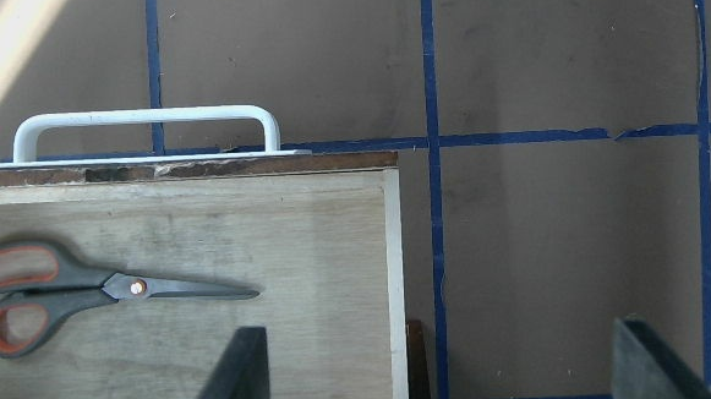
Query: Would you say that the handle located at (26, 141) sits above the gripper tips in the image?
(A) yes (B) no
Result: A
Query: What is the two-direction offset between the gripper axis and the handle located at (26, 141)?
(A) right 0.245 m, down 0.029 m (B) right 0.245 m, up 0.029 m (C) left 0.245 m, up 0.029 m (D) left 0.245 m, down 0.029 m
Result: C
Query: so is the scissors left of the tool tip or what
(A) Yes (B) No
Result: A
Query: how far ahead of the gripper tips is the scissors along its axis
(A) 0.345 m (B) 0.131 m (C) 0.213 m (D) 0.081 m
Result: C
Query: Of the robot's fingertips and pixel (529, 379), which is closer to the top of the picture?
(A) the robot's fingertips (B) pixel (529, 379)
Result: A
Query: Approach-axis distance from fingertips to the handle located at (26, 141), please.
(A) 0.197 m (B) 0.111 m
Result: A
